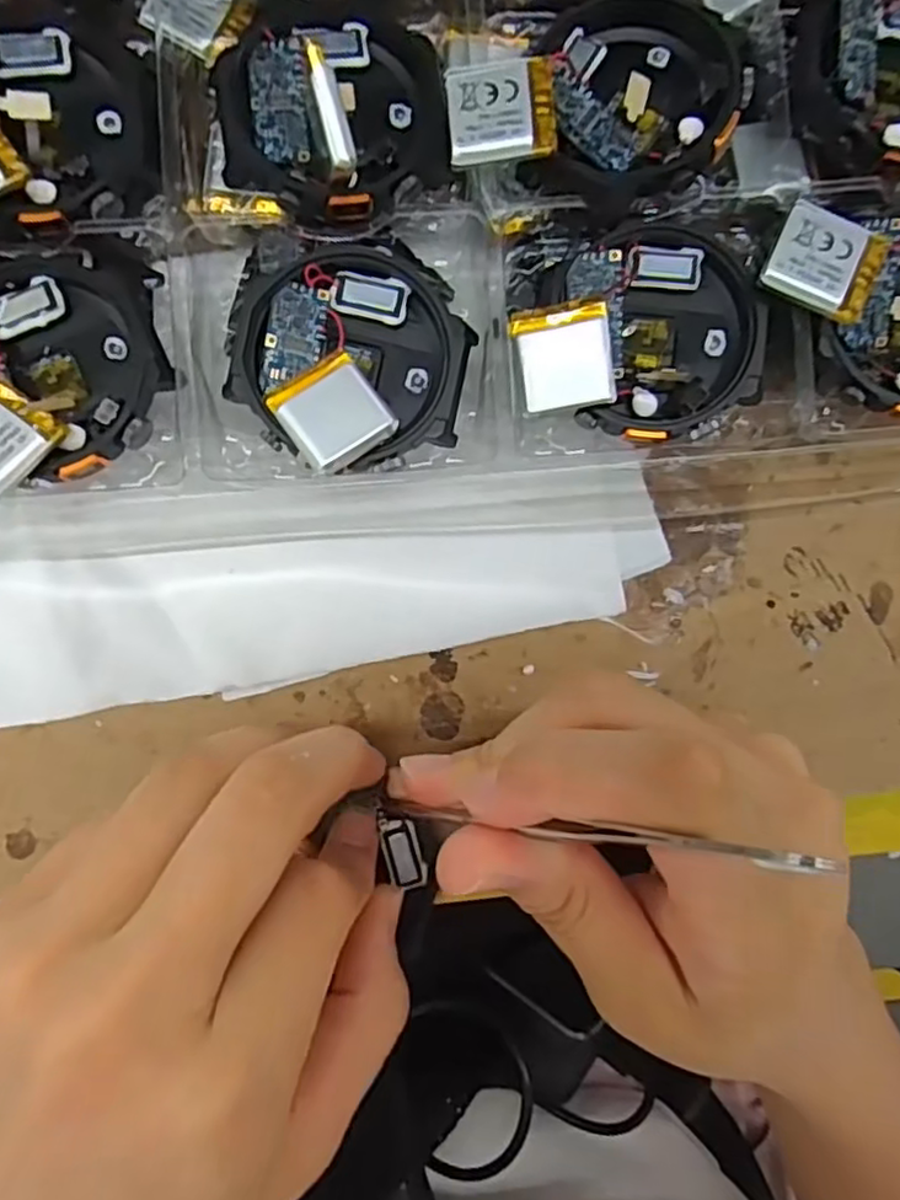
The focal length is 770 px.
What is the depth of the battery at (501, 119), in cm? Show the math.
Opposite edges: (447, 112), (555, 112)
Actual size ≈ 2.4 cm
Apparent size = 555 - 447 = 108 px
Distance from the camera = focal length · actual size / apparent size = 770 · 2.4 / 108 = 17.1 cm
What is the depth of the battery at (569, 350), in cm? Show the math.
Opposite edges: (556, 305), (570, 409)
Actual size ≈ 2.3 cm
Apparent size = √((570 - 556)² + (409 - 305)²) = 105 px
Distance from the camera = focal length · actual size / apparent size = 770 · 2.3 / 105 = 16.9 cm
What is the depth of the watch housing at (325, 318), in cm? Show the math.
Opposite edges: (227, 340), (478, 340)
Actual size ≈ 5.8 cm
Apparent size = 478 - 227 = 251 px
Distance from the camera = focal length · actual size / apparent size = 770 · 5.8 / 251 = 17.8 cm
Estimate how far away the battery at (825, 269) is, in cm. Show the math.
Opposite edges: (777, 237), (876, 284)
Actual size ≈ 2.4 cm
Apparent size = √((876 - 777)² + (284 - 237)²) = 110 px
Distance from the camera = focal length · actual size / apparent size = 770 · 2.4 / 110 = 16.8 cm
